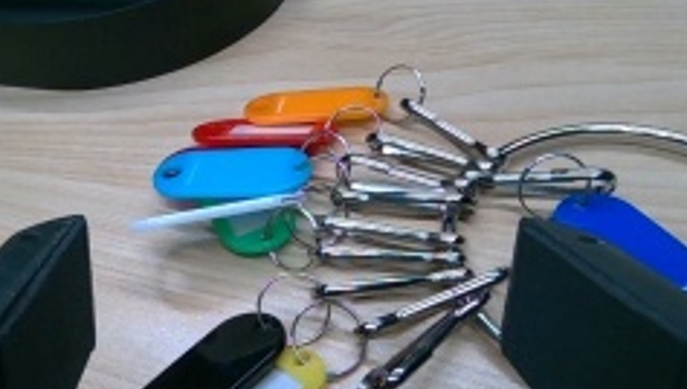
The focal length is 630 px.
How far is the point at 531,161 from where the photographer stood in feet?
0.623

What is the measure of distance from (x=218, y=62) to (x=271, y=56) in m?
0.021

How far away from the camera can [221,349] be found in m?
0.144

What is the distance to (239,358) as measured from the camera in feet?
0.461

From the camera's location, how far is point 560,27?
240 millimetres

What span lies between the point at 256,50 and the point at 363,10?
4.7 centimetres

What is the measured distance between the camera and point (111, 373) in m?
0.146

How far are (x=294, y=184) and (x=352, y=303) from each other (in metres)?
0.038

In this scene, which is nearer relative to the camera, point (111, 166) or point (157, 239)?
point (157, 239)

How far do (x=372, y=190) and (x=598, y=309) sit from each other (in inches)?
3.86

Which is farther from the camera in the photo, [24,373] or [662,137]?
[662,137]

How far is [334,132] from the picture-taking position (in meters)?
0.201

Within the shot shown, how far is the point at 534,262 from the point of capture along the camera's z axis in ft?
0.321

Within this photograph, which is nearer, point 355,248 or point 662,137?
point 355,248

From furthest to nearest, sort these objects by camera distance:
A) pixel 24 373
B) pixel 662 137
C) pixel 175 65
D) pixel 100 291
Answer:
pixel 175 65
pixel 662 137
pixel 100 291
pixel 24 373

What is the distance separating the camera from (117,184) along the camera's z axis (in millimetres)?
197

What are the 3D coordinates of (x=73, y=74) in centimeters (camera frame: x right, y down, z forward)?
(-10.5, -4.7, 23.5)

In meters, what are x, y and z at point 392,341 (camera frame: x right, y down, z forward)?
(0.011, 0.034, 0.149)

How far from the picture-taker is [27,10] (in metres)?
0.296

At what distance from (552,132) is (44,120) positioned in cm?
17.6

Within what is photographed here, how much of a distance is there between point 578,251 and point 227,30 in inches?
7.47

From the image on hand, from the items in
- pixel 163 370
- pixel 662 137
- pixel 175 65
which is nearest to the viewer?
pixel 163 370

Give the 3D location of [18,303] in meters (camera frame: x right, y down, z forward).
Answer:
(-0.040, 0.013, 0.072)
